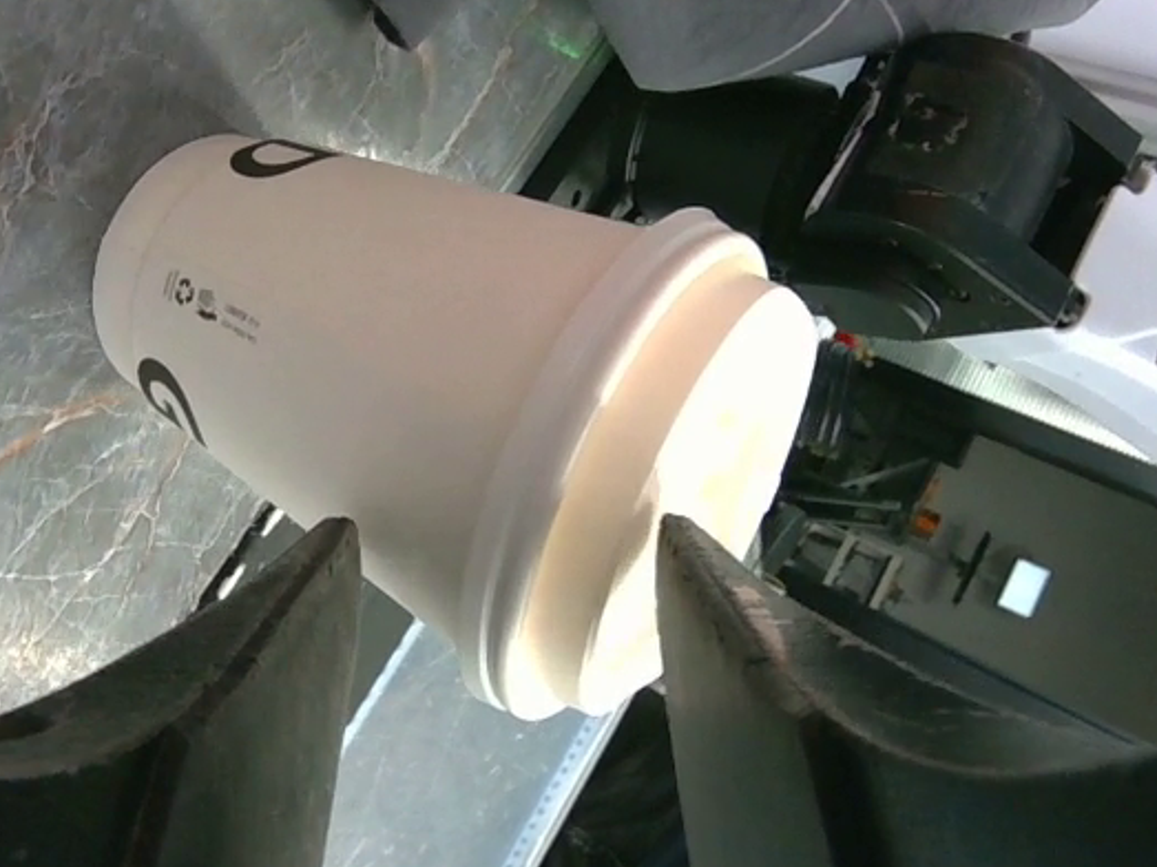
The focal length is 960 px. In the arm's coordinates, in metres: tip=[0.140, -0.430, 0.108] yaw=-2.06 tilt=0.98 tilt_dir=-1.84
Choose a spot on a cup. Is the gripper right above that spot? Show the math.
Cup: pixel (496, 372)
Going straight down, the gripper lands at: (161, 353)
Gap right in the picture ≈ 0.003 m
Gap up in the picture ≈ 0.028 m
Picture right, in the arm's axes = (cos(yaw), sin(yaw)) = (cos(-2.06), sin(-2.06)) = (-0.470, -0.883)
Picture up, in the arm's axes = (-sin(yaw), cos(yaw)) = (0.883, -0.470)
Move = gap right × picture right + gap up × picture up = 0.003 × (-0.470, -0.883) + 0.028 × (0.883, -0.470) = (0.023, -0.016) m
New position = tip + move = (0.140, -0.430) + (0.023, -0.016) = (0.163, -0.446) m
Distance to move = √(0.023² + (-0.016)²) = 0.028 m
Lined up (within 0.02 m)? 0.028 ≥ 0.02, so no
